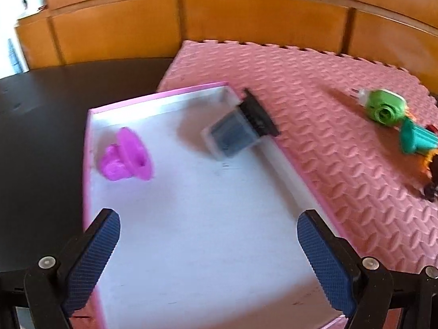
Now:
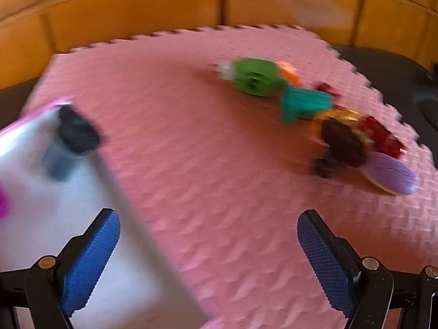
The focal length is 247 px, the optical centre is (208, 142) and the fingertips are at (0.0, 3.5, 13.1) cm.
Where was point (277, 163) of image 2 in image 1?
[398, 183]
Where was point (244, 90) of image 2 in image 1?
[373, 117]
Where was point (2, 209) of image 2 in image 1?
[148, 170]
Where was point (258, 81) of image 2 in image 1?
[388, 112]
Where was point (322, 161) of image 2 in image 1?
[429, 188]
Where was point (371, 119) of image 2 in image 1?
out of view
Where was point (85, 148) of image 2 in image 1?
[266, 132]
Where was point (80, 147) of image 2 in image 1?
[262, 129]
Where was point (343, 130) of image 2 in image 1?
out of view
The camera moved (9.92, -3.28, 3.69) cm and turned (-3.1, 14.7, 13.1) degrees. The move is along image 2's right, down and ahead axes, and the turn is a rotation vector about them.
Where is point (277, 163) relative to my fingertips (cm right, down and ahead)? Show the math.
In image 1: (398, 183)
Lens distortion: too large to triangulate
Depth ≈ 24.9 cm
Right of the camera ≈ 7.3 cm
Down from the camera ≈ 2.2 cm
Offset = (right, down, depth) − fingertips = (7.3, 2.2, 24.9) − (0.0, 3.5, 13.1) = (7.3, -1.3, 11.8) cm
Between the fingers? no
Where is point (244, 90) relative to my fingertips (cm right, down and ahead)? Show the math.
In image 1: (373, 117)
Lens distortion: too large to triangulate
Depth ≈ 31.7 cm
Right of the camera ≈ 4.8 cm
Down from the camera ≈ -6.8 cm
Offset = (right, down, depth) − fingertips = (4.8, -6.8, 31.7) − (0.0, 3.5, 13.1) = (4.8, -10.3, 18.6) cm
Between the fingers? no
